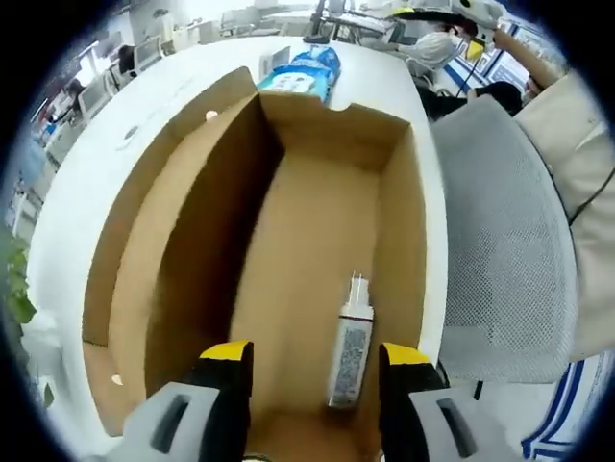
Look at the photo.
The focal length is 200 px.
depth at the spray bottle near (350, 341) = 0.146m.
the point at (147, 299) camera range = 0.086m.
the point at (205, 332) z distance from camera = 0.143m.
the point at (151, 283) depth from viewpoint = 0.089m.
